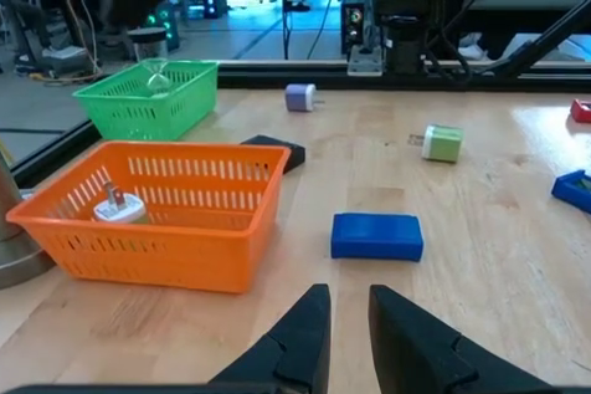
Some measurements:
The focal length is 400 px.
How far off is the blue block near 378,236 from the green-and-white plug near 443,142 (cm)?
16.1
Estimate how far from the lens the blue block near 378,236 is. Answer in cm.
27.5
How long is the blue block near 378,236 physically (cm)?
6.1
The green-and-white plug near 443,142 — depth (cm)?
38.3
